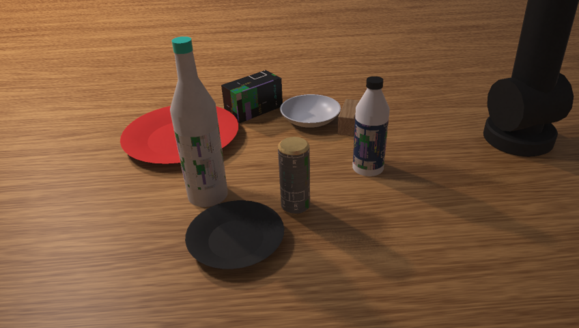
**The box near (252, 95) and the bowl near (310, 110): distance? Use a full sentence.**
The box near (252, 95) and the bowl near (310, 110) are 5.8 inches apart.

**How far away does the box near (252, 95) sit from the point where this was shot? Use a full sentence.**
In camera coordinates, the box near (252, 95) has a depth of 42.6 inches.

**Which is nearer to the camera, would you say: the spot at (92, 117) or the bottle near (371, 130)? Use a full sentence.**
From the camera's viewpoint, the closer of the spot at (92, 117) and the bottle near (371, 130) is the bottle near (371, 130).

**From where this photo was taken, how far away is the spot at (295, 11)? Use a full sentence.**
The spot at (295, 11) has a depth from the camera of 71.4 inches.

